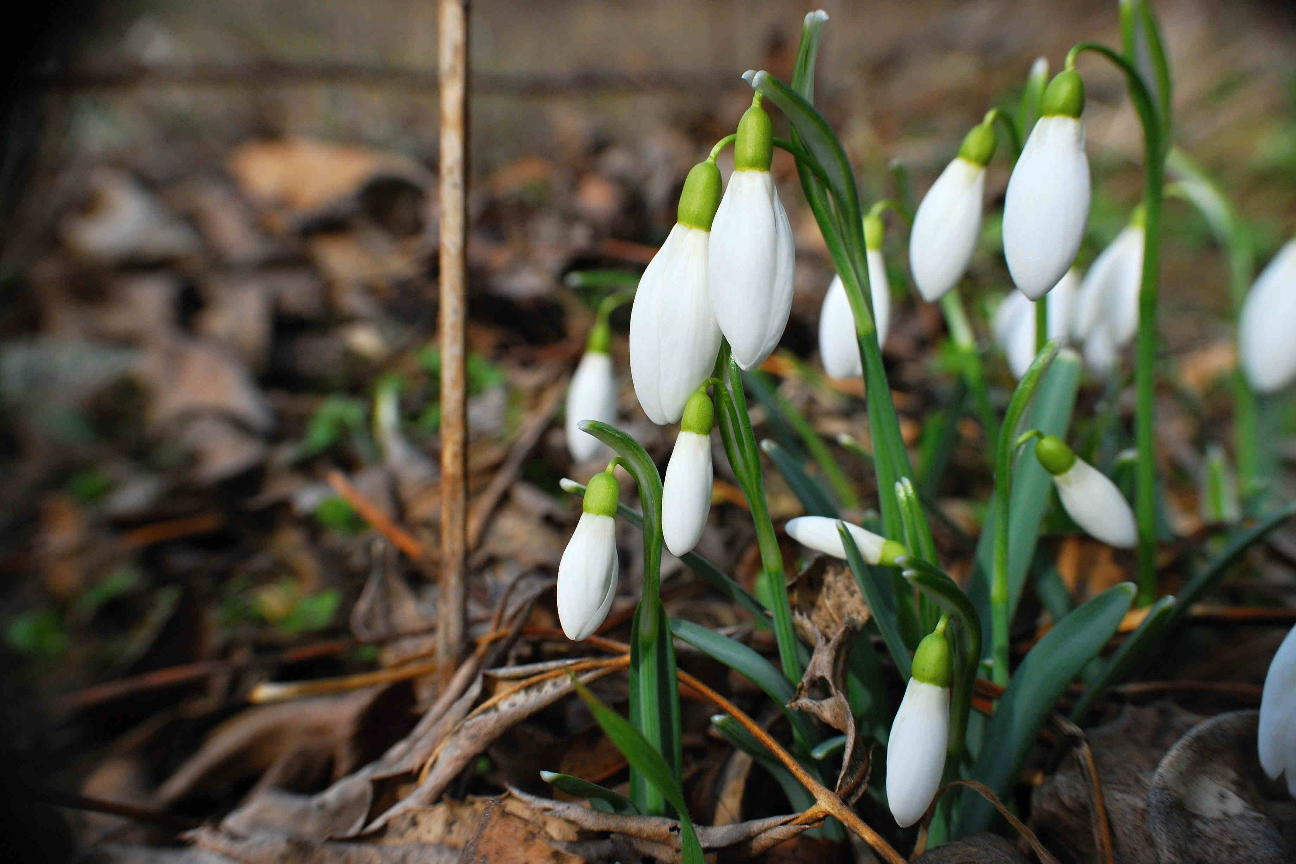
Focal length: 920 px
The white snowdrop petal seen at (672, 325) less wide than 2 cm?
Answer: Yes.
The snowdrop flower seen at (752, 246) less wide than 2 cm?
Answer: Yes.
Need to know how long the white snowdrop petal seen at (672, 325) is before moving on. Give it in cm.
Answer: Approx. 2.1 cm.
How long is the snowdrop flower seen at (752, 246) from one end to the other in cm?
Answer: Approx. 2.8 cm.
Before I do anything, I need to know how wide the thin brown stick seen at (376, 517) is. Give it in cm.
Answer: Approx. 0.4 cm.
